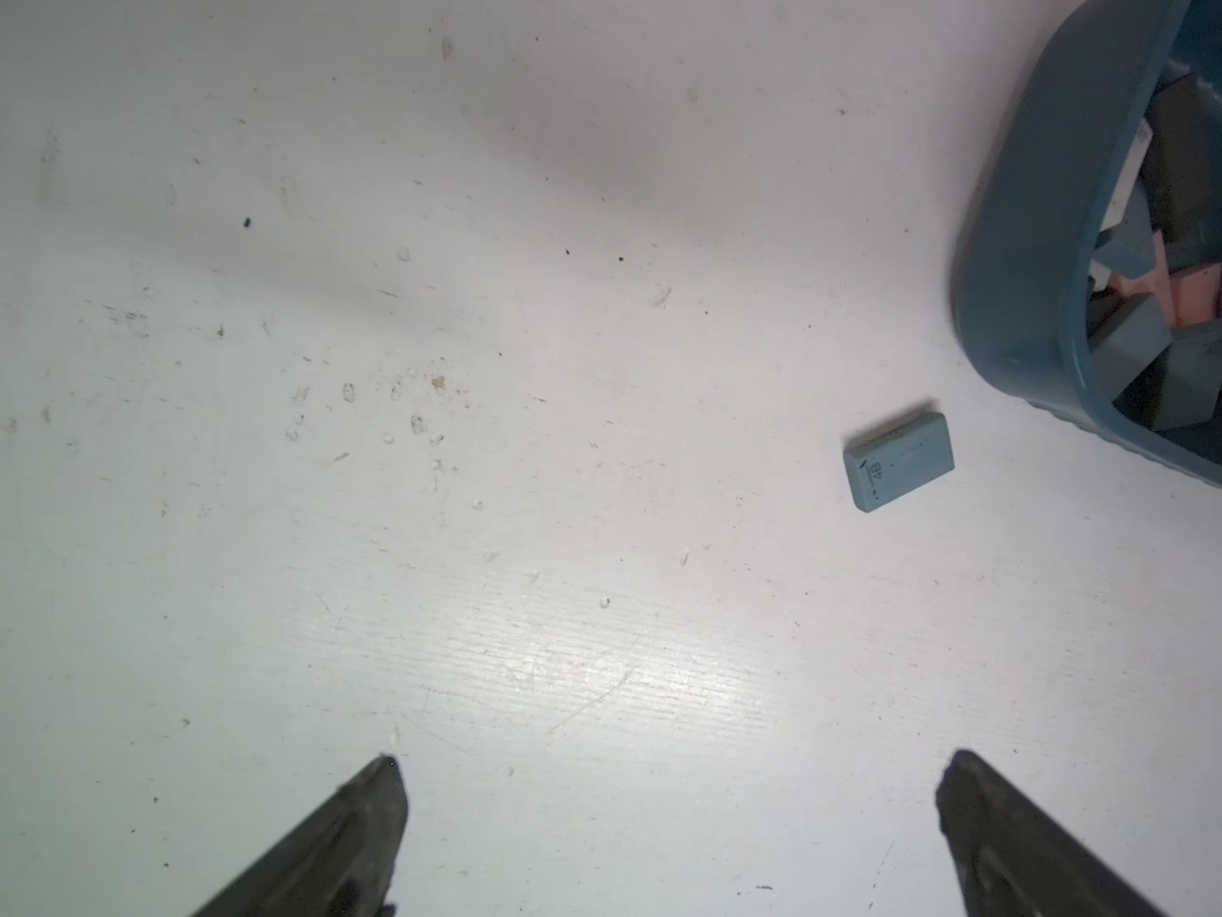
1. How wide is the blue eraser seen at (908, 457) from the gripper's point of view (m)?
Probably around 0.026 m.
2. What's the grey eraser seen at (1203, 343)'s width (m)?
0.028 m or so.
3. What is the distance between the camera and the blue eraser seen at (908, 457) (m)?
Somewhere near 0.224 m.
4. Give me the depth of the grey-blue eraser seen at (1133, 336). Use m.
It's about 0.226 m away.
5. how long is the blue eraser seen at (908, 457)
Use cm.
Maybe 4.7 cm.
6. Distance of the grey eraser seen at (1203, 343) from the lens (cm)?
23.3 cm, roughly.
